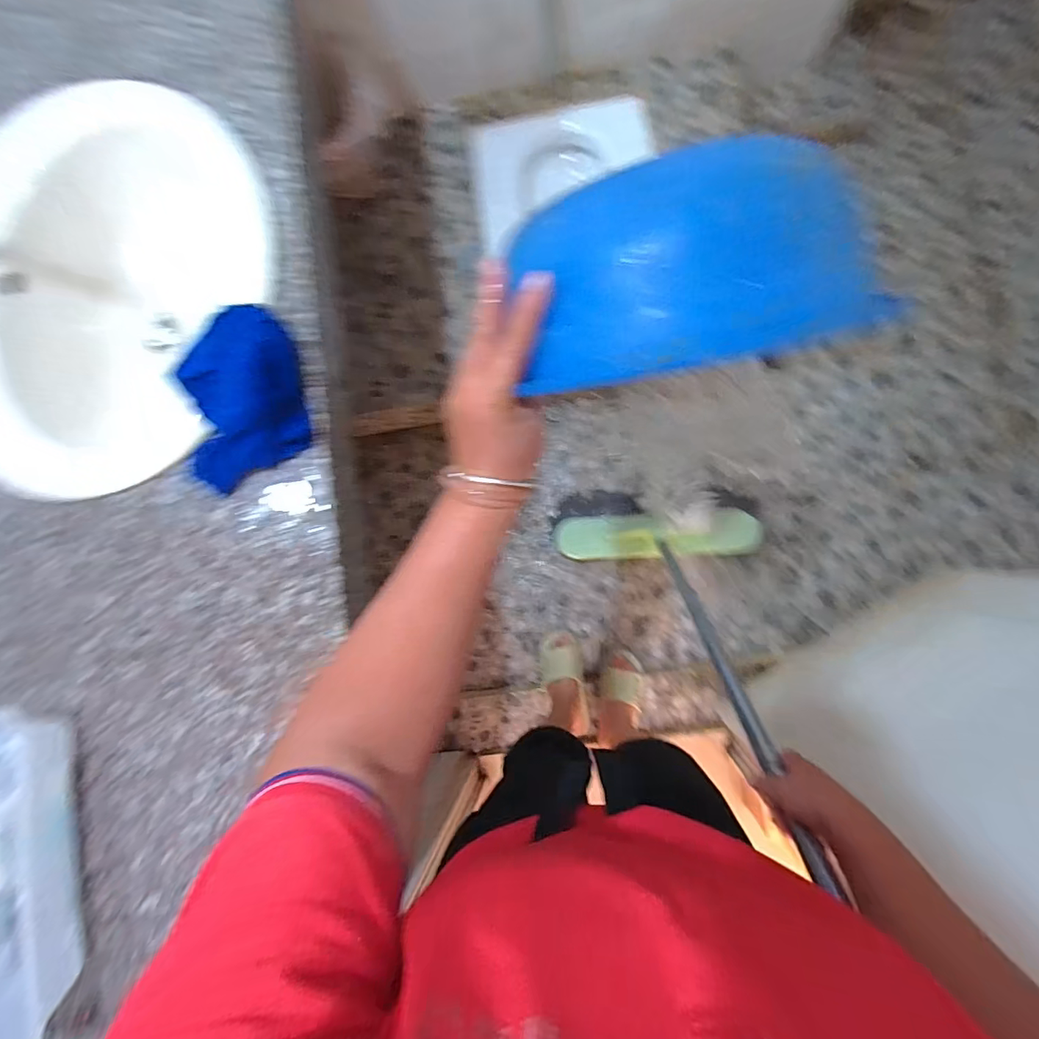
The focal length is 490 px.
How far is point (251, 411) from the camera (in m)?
0.506
